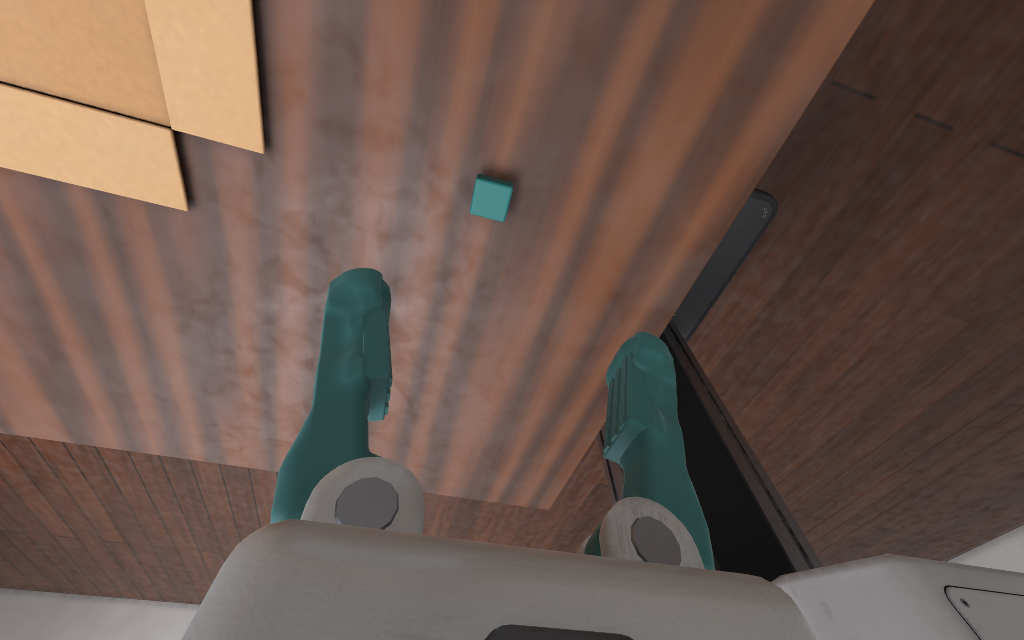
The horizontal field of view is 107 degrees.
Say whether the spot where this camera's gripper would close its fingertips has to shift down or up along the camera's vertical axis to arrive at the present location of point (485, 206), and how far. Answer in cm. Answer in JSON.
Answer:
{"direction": "up", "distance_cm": 8.1}

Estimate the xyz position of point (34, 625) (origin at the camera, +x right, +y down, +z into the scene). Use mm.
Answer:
(-2927, 1873, 2325)

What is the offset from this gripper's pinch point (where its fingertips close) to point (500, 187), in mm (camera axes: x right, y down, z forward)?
(-6, -92, 132)

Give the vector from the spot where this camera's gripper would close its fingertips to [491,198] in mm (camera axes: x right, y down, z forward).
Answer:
(-12, -86, 136)

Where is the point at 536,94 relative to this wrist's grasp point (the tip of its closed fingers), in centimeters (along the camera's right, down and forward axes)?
(1.7, -14.3, 11.2)

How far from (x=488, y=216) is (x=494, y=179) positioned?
0.081ft

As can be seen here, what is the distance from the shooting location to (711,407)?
2.227 ft

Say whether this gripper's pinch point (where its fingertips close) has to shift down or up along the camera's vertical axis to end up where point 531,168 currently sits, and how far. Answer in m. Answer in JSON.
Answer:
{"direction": "up", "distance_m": 0.107}

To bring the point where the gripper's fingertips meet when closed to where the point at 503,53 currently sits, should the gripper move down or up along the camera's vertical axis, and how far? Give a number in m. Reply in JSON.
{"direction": "up", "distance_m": 0.159}

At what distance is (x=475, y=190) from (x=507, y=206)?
0.079 ft

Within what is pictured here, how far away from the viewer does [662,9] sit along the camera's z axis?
8.36 inches

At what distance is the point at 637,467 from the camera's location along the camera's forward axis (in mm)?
88

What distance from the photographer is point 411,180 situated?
0.868 feet

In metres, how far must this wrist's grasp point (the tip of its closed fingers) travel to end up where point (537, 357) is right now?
0.24

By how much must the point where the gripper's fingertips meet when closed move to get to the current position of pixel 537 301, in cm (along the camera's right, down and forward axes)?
(2.3, -1.8, 20.1)

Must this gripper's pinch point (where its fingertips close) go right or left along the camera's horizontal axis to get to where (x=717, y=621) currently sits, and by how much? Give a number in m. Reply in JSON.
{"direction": "right", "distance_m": 0.026}

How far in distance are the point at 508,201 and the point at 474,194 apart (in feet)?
0.08

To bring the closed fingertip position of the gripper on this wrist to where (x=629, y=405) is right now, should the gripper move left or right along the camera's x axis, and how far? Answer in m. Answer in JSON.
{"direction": "right", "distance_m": 0.032}

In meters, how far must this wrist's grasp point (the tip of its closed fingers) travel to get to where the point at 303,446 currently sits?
0.07

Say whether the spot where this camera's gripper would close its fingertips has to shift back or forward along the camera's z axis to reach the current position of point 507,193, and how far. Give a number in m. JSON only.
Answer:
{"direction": "forward", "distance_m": 0.135}
